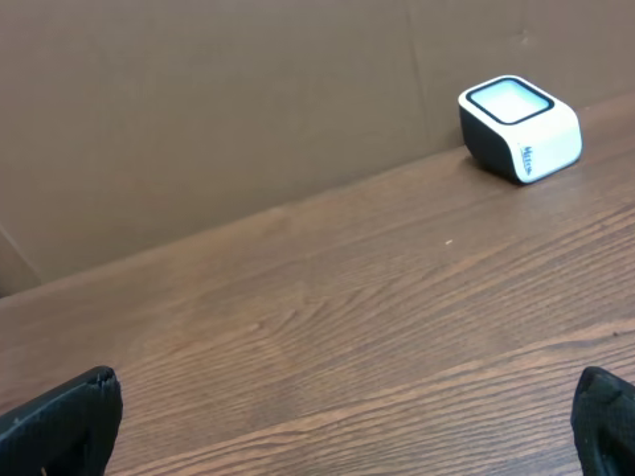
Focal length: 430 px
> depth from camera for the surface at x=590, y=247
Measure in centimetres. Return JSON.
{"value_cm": 35.0}
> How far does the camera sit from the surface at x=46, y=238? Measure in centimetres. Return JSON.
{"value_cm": 66.6}
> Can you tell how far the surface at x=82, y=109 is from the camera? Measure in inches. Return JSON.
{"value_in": 22.7}
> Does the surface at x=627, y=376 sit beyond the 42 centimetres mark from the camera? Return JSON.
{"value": false}
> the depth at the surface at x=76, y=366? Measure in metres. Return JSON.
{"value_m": 0.453}
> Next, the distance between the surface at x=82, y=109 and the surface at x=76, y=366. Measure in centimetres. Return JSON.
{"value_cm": 33.2}
